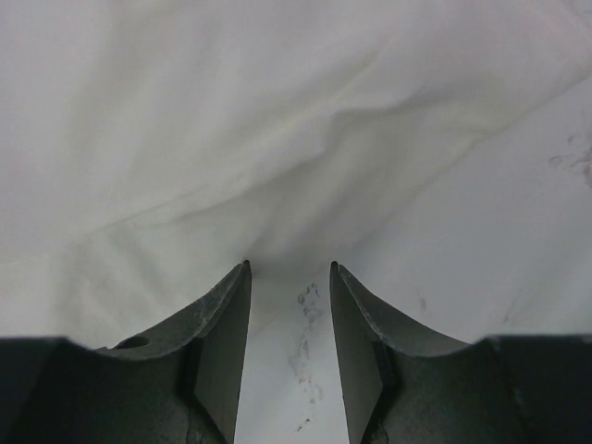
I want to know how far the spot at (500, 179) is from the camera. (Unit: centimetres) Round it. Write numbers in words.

sixteen centimetres

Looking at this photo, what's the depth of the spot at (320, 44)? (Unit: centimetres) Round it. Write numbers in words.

fourteen centimetres

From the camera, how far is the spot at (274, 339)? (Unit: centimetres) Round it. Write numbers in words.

seventeen centimetres

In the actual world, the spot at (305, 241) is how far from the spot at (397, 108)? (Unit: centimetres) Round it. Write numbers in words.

seven centimetres

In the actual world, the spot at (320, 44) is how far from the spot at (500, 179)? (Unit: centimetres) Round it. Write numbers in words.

ten centimetres

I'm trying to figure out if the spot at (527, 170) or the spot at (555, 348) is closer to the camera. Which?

the spot at (555, 348)

